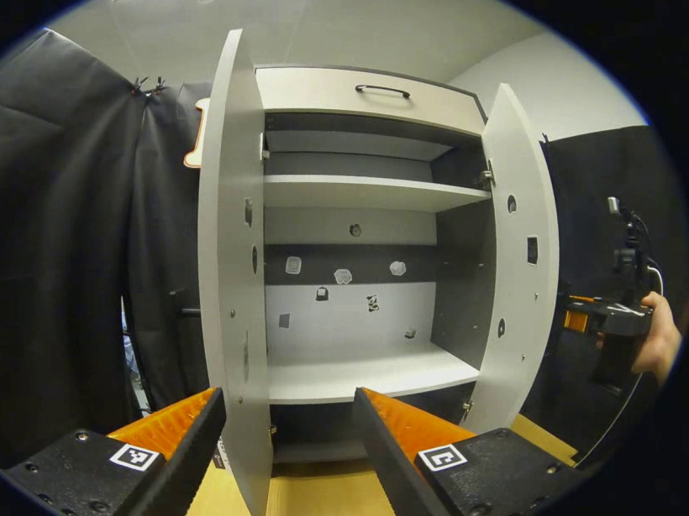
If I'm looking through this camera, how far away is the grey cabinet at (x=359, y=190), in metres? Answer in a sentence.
The distance between the lens and the grey cabinet at (x=359, y=190) is 0.526 metres.
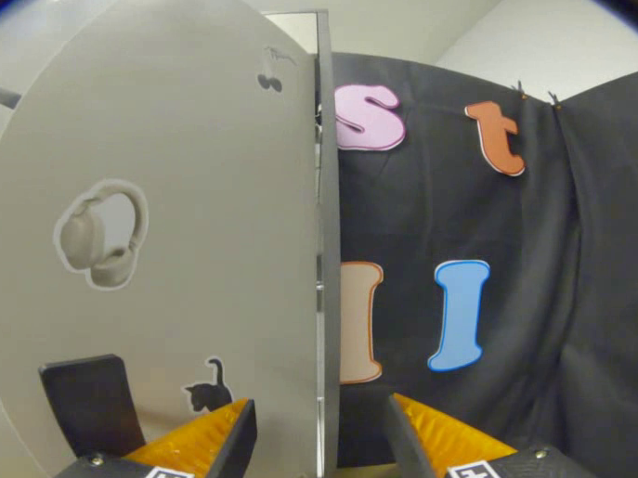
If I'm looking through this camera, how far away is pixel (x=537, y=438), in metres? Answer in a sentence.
The distance between the lens and pixel (x=537, y=438) is 0.579 metres.
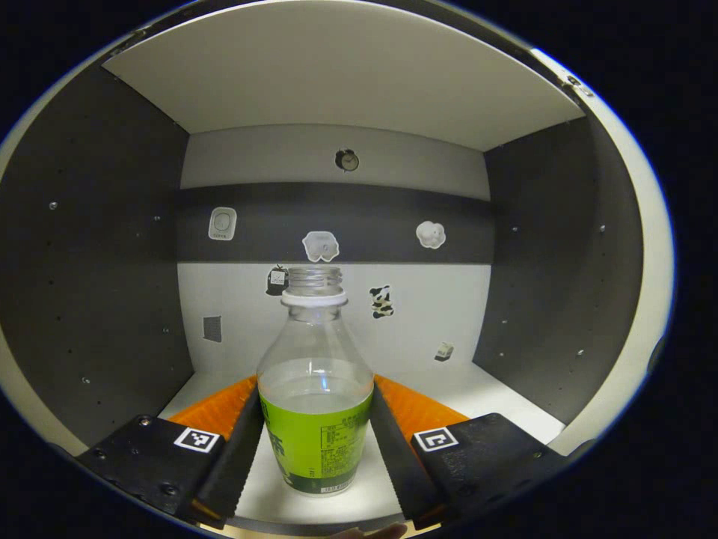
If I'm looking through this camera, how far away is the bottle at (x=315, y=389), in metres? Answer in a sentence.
The distance between the lens and the bottle at (x=315, y=389) is 0.092 metres.
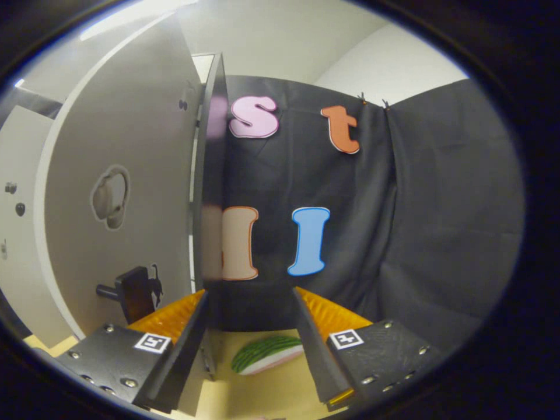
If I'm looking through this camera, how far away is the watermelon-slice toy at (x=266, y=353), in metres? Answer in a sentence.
The distance between the lens and the watermelon-slice toy at (x=266, y=353) is 0.455 metres.
